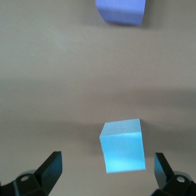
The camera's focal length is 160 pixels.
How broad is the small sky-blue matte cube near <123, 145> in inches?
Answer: 2.3 inches
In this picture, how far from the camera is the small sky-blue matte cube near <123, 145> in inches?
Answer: 8.8 inches
